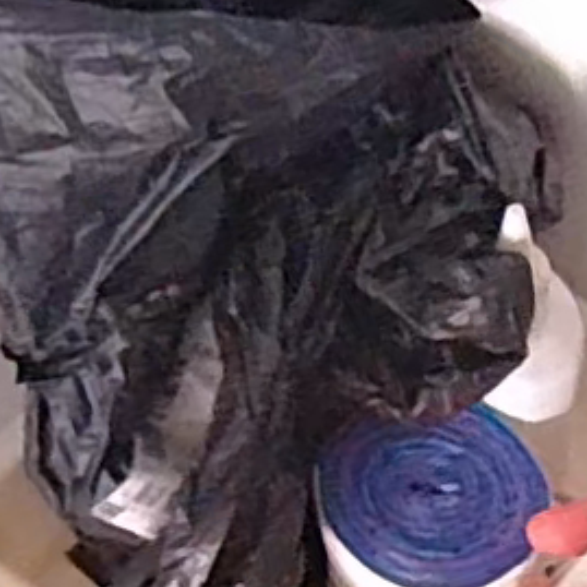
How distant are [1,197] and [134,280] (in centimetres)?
4.9

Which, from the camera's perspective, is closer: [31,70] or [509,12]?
[31,70]

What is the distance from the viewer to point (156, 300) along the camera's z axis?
41.7 cm

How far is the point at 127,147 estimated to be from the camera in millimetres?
385

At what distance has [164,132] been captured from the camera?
0.38 metres

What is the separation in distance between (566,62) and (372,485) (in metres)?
0.17

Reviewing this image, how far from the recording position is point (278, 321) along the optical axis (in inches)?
15.50

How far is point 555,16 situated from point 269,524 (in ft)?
0.66

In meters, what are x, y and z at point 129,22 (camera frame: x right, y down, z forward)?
(-0.047, -0.079, 0.368)

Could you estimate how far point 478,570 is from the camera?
1.375 ft

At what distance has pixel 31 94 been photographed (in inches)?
15.04

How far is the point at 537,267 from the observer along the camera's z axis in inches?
16.62

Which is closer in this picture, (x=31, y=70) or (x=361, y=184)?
(x=31, y=70)

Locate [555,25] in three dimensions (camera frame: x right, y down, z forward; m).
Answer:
(0.092, -0.094, 0.432)

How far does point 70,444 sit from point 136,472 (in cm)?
2.8

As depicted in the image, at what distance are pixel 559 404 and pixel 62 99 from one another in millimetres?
204

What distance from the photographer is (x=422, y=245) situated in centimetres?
41.3

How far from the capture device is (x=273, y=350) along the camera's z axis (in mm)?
390

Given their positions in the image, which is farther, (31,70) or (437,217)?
(437,217)

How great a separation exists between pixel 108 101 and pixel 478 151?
0.410ft

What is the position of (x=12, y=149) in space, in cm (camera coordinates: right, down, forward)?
(-8.6, -4.4, 38.9)
